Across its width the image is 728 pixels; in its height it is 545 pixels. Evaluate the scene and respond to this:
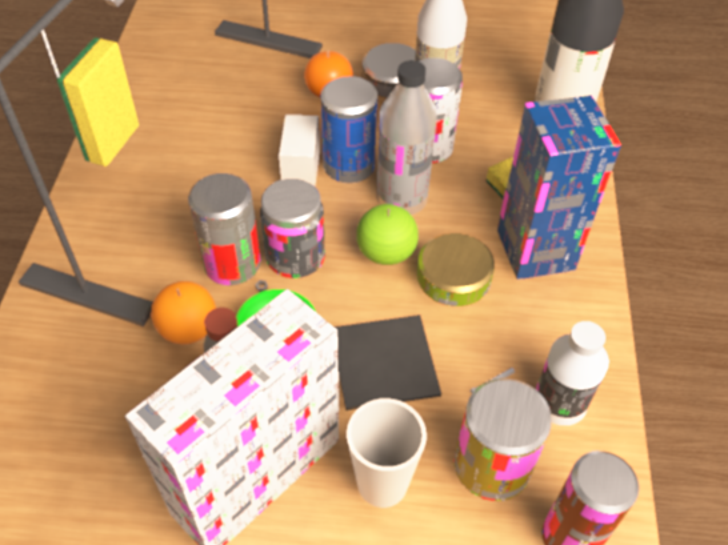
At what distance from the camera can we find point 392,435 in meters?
0.758

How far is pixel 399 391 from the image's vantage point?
0.841m

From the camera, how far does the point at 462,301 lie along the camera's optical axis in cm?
90.4

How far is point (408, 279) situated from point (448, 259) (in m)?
0.055

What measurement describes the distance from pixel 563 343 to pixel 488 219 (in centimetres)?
26.6

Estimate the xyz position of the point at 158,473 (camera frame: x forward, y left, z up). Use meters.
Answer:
(0.661, 0.168, -0.164)

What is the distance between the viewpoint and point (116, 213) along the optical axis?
99.4cm

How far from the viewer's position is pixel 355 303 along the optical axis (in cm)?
91.7

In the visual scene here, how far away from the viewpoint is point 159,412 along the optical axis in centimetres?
60.8

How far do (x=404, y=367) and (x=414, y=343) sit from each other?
3.2 cm

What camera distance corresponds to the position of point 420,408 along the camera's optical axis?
32.97 inches

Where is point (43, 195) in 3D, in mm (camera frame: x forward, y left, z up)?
(779, 308, 74)

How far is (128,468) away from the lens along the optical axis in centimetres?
79.1

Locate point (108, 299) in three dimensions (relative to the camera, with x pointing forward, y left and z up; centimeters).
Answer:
(90.0, 28.4, -3.0)

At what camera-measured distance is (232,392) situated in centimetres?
62.0

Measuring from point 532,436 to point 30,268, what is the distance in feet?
1.935

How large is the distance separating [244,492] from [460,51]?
2.028 ft
